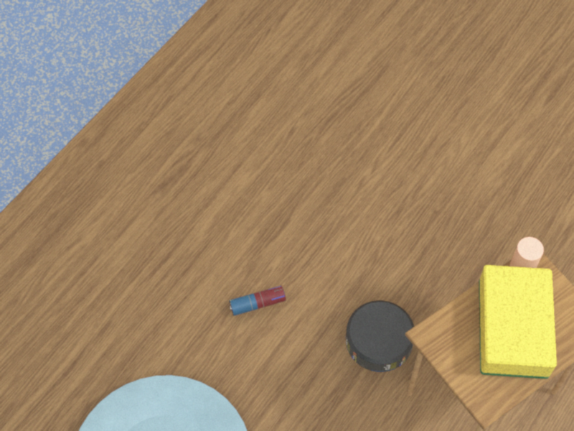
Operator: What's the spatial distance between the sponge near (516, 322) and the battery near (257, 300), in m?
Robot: 0.37 meters.
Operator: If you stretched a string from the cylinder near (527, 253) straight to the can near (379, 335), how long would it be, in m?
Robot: 0.26 meters.
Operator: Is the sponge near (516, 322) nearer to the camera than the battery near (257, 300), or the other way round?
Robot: The sponge.
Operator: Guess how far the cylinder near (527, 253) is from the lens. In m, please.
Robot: 1.08 meters.
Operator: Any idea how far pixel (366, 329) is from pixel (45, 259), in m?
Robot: 0.43 meters.
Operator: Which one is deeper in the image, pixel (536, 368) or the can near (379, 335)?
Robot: The can near (379, 335).
